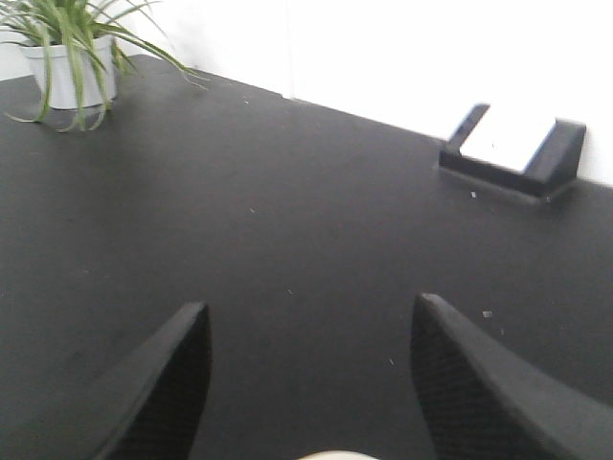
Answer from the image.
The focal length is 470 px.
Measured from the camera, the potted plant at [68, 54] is 35 inches away.
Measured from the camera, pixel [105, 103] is 38 inches away.
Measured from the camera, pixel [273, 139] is 32 inches away.
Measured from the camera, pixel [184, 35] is 49 inches away.
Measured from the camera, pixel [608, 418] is 3 inches away.
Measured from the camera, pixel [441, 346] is 4 inches away.
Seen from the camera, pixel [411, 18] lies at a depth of 28 inches.
